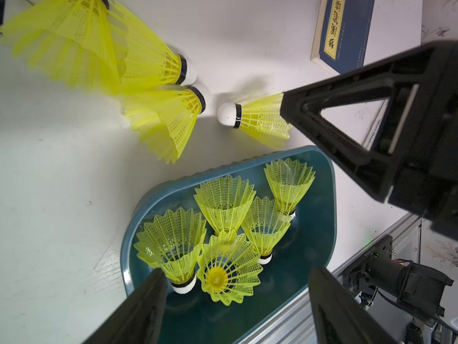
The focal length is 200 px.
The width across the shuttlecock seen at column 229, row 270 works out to 6.3 cm.
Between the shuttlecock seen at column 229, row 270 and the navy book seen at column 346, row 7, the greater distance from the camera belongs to the navy book.
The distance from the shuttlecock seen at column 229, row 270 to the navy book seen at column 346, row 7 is 40.0 cm.
